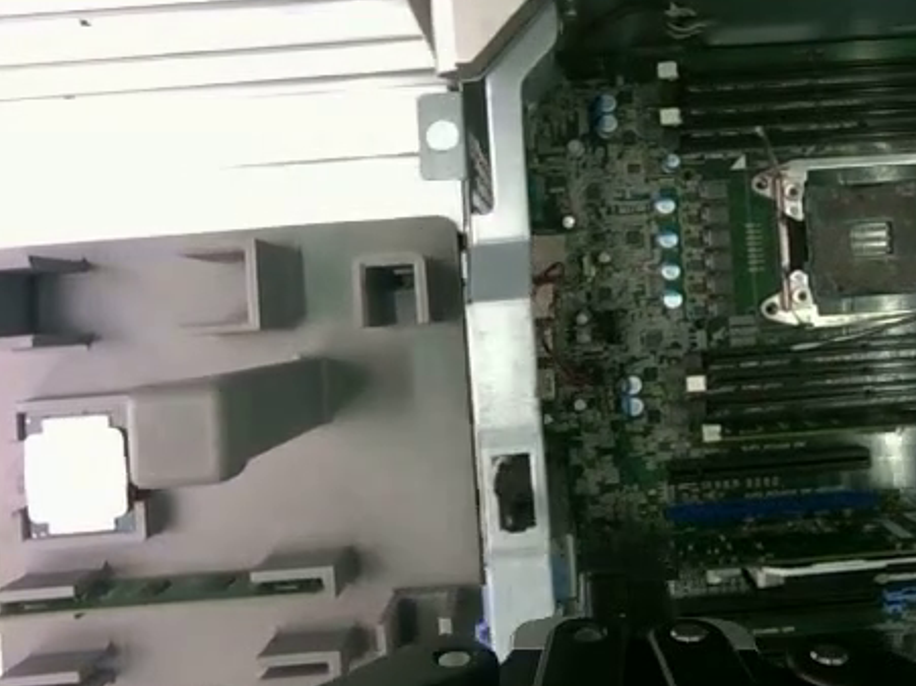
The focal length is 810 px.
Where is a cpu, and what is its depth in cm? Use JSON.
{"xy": [76, 471], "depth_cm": 34.6}
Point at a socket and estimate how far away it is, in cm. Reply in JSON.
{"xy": [866, 238], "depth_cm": 35.7}
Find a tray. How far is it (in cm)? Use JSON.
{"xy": [133, 364], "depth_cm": 36.3}
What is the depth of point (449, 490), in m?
0.36
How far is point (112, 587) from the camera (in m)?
0.35
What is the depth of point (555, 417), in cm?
35.4
